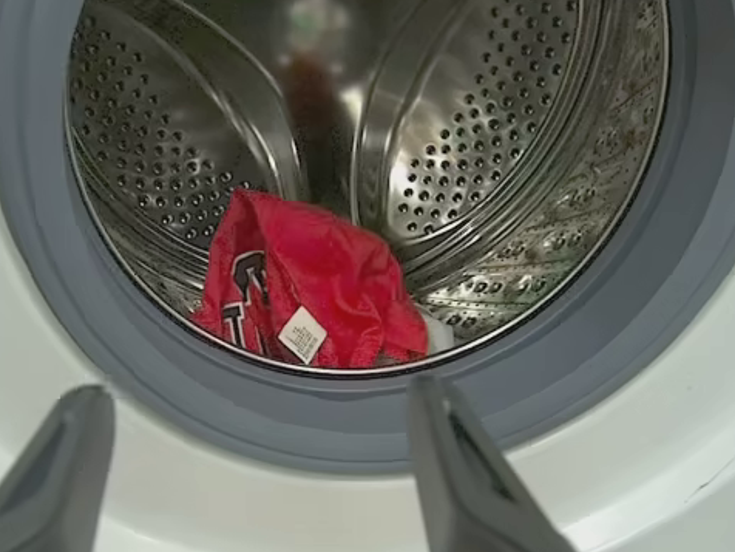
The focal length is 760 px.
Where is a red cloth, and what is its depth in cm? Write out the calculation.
Location: (292, 258)
Edge pixels: (210, 260), (420, 315)
Size in pixels = sqrt((420 - 210)^2 + (315 - 260)^2) = 217 px
True size: about 14.0 cm
Depth = focal length * true size / size in pixels = 760 * 14.0 / 217 = 49.0 cm
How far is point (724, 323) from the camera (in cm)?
35.4
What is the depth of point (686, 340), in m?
0.359
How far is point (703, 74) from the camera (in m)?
0.318
